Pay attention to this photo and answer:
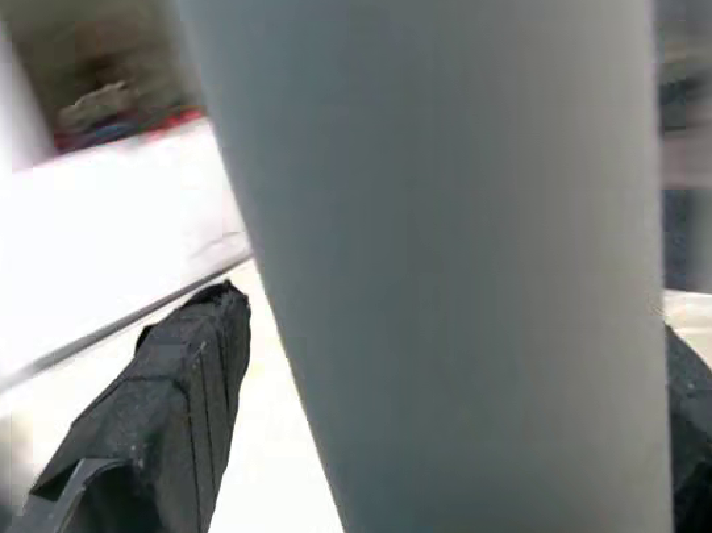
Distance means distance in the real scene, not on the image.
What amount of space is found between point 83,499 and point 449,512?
0.128ft

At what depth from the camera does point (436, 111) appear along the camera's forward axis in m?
0.042

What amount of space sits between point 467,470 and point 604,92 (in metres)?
0.038

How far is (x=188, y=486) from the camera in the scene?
0.225 feet

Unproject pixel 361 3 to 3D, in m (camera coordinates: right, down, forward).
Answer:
(0.000, -0.020, 0.040)

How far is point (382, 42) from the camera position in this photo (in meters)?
0.041

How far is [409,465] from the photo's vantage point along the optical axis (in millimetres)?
56

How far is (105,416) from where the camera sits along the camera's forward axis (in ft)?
0.209

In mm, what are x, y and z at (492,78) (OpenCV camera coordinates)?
(11, -15, 41)

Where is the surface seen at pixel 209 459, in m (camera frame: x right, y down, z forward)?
(-0.021, 0.027, 0.075)

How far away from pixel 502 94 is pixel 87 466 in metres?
0.057

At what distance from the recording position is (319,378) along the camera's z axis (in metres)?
0.058

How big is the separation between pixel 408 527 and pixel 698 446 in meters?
0.034

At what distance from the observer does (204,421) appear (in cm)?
7.5

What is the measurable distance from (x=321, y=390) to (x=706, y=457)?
4.3 cm

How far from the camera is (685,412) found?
6.5 cm

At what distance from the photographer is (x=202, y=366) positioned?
0.246 ft
